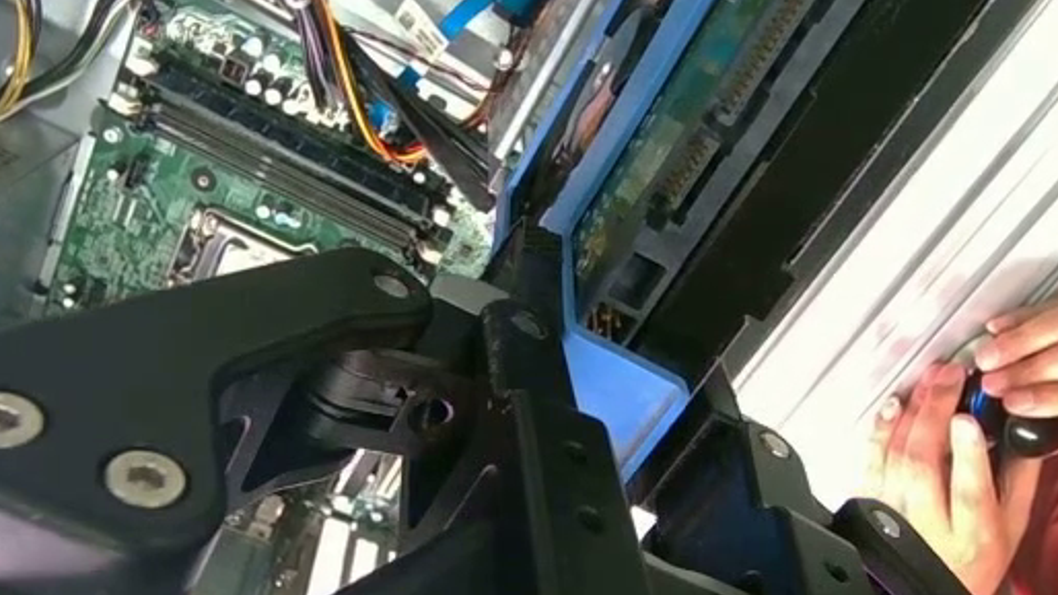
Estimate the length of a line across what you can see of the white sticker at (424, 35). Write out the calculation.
Actual size ~ 2.6 cm
Endpoints: (400, 4), (440, 54)
Apparent size = sqrt((440 - 400)**2 + (54 - 4)**2) = 64 px
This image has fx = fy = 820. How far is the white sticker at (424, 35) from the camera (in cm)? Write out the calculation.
Depth = focal length * actual size / apparent size = 820 * 2.6 / 64 = 33.3 cm
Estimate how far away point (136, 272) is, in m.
0.418
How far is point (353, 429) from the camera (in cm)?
11.0
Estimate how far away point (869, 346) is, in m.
0.489
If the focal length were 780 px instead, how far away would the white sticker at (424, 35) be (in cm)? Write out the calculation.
Depth = focal length * actual size / apparent size = 780 * 2.6 / 64 = 31.7 cm
